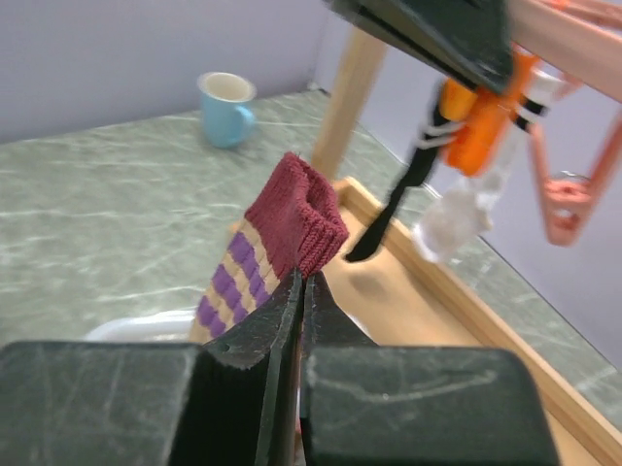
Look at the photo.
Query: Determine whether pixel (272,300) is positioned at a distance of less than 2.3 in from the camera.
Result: No
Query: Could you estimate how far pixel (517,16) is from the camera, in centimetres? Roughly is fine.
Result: 16 cm
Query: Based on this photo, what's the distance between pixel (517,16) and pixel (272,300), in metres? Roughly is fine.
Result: 0.16 m
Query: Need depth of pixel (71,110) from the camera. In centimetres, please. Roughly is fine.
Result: 60 cm
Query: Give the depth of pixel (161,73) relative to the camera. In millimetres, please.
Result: 660 mm
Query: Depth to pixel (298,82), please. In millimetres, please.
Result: 896 mm
